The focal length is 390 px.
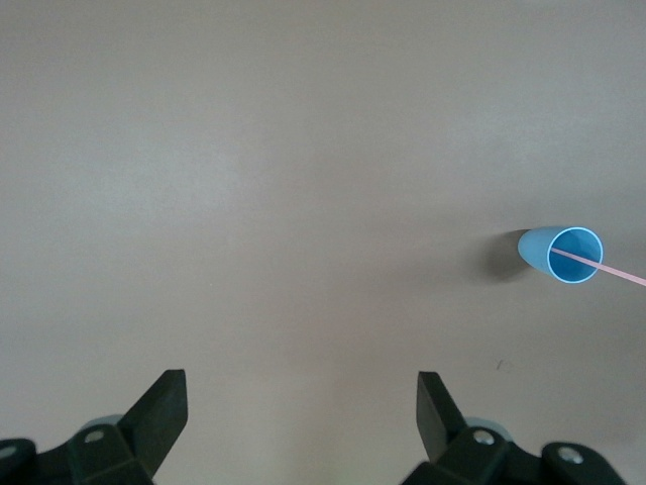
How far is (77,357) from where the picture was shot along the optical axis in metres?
0.631

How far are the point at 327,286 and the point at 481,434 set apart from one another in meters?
0.525

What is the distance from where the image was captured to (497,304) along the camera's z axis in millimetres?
642

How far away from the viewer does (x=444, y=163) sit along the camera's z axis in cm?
61.0

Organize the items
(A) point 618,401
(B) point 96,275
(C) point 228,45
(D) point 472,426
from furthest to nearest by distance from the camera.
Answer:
(A) point 618,401, (B) point 96,275, (C) point 228,45, (D) point 472,426

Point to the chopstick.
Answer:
(612, 270)

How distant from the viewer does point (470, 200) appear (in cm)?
61.9

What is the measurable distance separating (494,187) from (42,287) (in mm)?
733

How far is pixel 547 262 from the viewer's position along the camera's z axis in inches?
21.19

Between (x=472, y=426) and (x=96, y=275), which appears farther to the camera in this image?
(x=96, y=275)

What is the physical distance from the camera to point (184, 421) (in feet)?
0.483

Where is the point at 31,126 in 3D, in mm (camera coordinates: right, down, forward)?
(-443, -180, 583)

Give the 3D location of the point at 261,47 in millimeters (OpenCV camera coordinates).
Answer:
(-96, -296, 579)

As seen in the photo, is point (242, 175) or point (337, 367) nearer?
point (242, 175)

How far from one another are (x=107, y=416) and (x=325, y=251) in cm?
45.1

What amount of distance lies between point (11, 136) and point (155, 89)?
230mm

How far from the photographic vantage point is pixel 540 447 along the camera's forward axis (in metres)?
0.677

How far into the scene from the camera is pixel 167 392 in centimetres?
13.3
